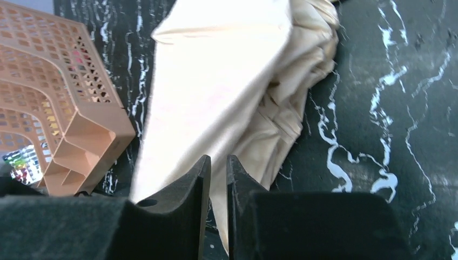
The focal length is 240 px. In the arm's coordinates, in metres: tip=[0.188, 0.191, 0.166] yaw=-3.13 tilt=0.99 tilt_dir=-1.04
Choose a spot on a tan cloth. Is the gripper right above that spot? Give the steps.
Tan cloth: pixel (236, 45)
Where the gripper would land: (294, 142)
Error right in the picture ≈ -0.030 m
Error up in the picture ≈ 0.093 m
Picture right, in the arm's axes = (cos(yaw), sin(yaw)) = (cos(-3.13), sin(-3.13)) = (-1.000, -0.012)
Picture up, in the arm's axes = (-sin(yaw), cos(yaw)) = (0.012, -1.000)
Move = error right × picture right + error up × picture up = -0.030 × (-1.000, -0.012) + 0.093 × (0.012, -1.000) = (0.031, -0.093) m
Goal = tip + move = (0.188, 0.191) + (0.031, -0.093) = (0.219, 0.098) m
Length of the move = √(0.031² + (-0.093)²) = 0.098 m
Lined up (within 0.02 m)? 0.098 ≥ 0.02, so no
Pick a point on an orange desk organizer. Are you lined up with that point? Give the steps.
Orange desk organizer: pixel (64, 116)
Where the gripper would land: (294, 142)
Error right in the picture ≈ -0.442 m
Error up in the picture ≈ 0.033 m
Picture right, in the arm's axes = (cos(yaw), sin(yaw)) = (cos(-3.13), sin(-3.13)) = (-1.000, -0.012)
Picture up, in the arm's axes = (-sin(yaw), cos(yaw)) = (0.012, -1.000)
Move = error right × picture right + error up × picture up = -0.442 × (-1.000, -0.012) + 0.033 × (0.012, -1.000) = (0.442, -0.028) m
Goal = tip + move = (0.188, 0.191) + (0.442, -0.028) = (0.630, 0.163) m
Length of the move = √(0.442² + (-0.028)²) = 0.443 m
Lined up (within 0.02 m)? 0.443 ≥ 0.02, so no
